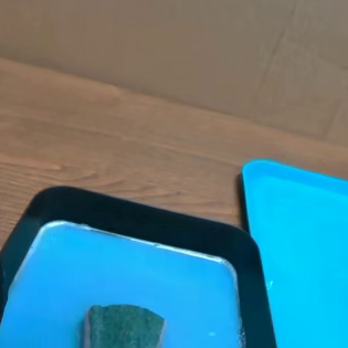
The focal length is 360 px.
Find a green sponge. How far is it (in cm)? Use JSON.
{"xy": [123, 327], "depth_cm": 22.7}
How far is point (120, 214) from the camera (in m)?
0.307
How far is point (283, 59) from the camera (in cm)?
59.0
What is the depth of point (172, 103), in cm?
61.3
